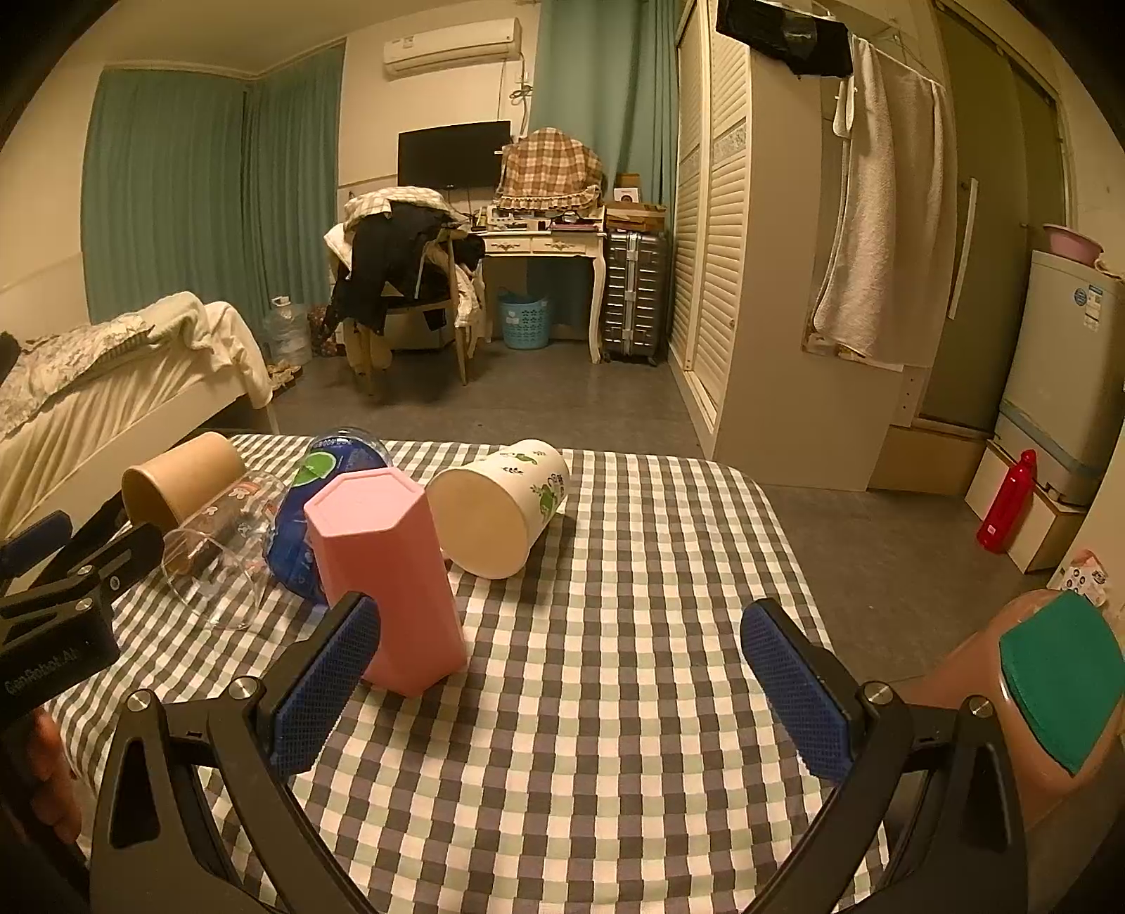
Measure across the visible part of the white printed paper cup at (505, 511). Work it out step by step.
Physical size: about 6.4 cm
Edge pixels: (484, 457), (526, 562)
Size in the image = sqrt((526 - 484)^2 + (562 - 457)^2) = 113 px
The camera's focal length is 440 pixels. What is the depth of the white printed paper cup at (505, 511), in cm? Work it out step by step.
Distance from the camera = focal length * physical size / size in the image = 440 * 6.4 / 113 = 24.9 cm
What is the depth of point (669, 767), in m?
0.155
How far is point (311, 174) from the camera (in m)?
2.285
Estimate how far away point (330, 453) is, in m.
0.252
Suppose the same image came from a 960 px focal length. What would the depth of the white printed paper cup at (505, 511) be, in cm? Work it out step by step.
Distance from the camera = focal length * physical size / size in the image = 960 * 6.4 / 113 = 54.4 cm
